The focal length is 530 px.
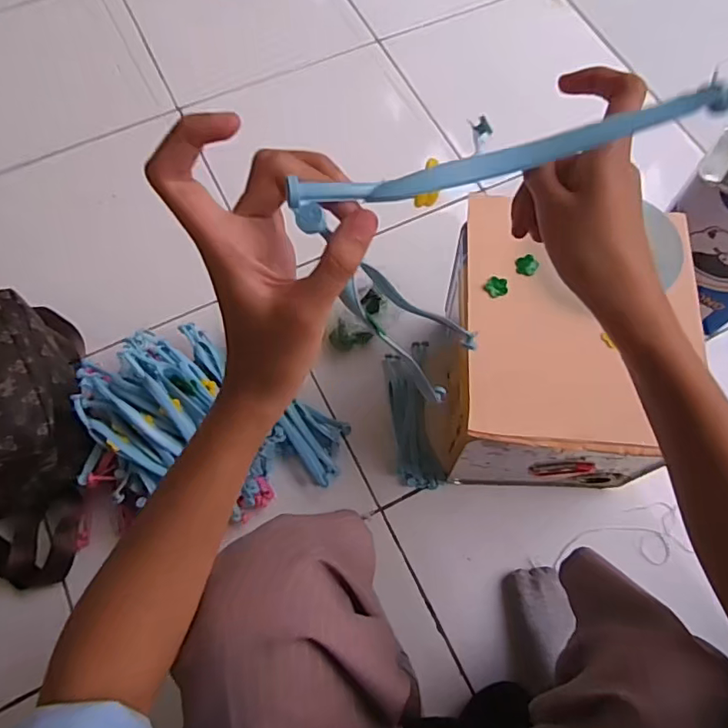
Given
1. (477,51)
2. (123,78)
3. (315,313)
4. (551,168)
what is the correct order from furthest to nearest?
1. (477,51)
2. (123,78)
3. (551,168)
4. (315,313)

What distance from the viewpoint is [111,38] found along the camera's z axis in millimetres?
1051

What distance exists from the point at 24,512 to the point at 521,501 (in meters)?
0.625

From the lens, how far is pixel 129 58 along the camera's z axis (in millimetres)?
1035

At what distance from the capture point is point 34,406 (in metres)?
0.648

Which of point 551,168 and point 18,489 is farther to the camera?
point 18,489

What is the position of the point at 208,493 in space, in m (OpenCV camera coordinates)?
(-0.083, 0.071, 0.290)

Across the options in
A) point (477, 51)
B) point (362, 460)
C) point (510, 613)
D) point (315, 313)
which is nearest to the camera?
point (315, 313)

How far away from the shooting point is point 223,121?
0.213m

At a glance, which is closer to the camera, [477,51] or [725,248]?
[725,248]

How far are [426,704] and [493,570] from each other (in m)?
0.175

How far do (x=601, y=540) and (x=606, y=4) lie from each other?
1.228m

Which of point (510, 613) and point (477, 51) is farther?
point (477, 51)

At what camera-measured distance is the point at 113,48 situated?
1.042 metres

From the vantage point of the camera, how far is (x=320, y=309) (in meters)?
0.239

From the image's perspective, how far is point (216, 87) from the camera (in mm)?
1009

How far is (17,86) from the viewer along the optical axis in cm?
100.8

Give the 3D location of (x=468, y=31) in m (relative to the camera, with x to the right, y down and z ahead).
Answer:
(0.223, -0.690, 1.131)

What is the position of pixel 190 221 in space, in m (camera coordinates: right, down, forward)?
(-0.072, -0.059, 0.231)

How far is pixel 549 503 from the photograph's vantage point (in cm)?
67.3

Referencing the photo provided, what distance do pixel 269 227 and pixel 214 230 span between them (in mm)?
34

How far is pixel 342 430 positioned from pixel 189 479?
1.499 ft

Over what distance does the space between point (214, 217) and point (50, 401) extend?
0.545m
